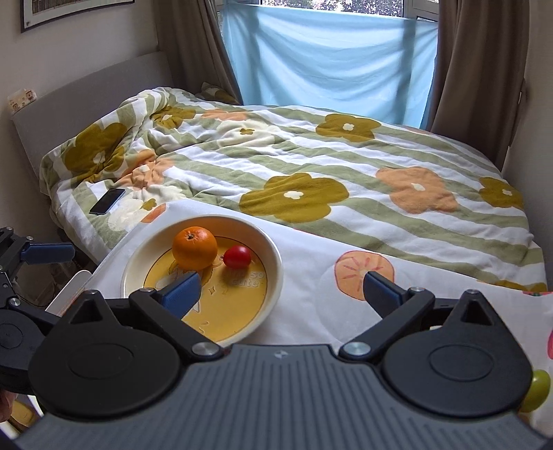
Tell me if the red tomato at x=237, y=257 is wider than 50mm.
No.

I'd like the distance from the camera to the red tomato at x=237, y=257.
It's roughly 306mm from the lens.

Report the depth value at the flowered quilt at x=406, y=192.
The depth is 724mm.

